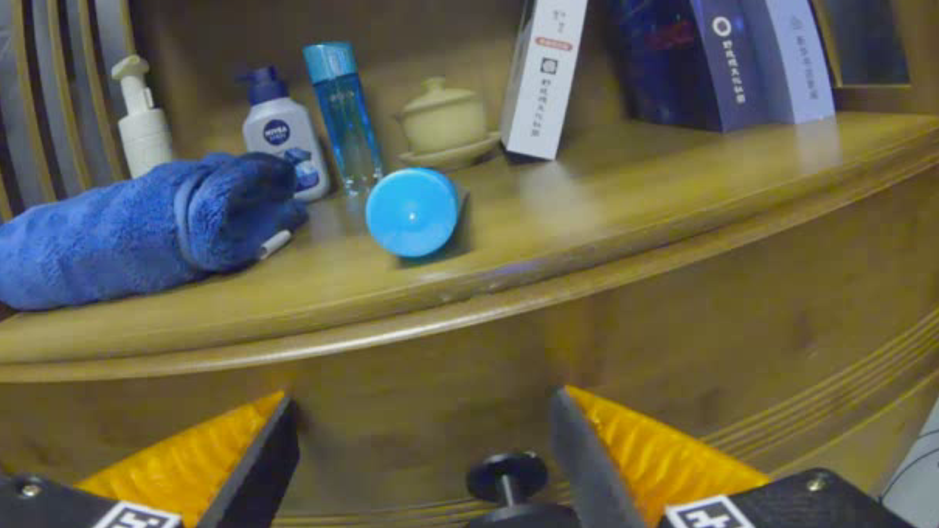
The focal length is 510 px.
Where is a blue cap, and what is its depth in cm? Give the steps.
Pixel: (416, 199)
Endpoints: (365, 212), (458, 212)
Apparent span = 458 − 365 = 93 px
Physical span ≈ 3.1 cm
Depth = focal length × physical span / apparent span = 510 × 3.1 / 93 = 17.0 cm
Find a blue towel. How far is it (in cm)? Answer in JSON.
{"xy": [168, 227], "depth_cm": 19.8}
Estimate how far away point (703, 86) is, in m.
0.279
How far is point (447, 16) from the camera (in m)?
0.470
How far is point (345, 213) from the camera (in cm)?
31.6
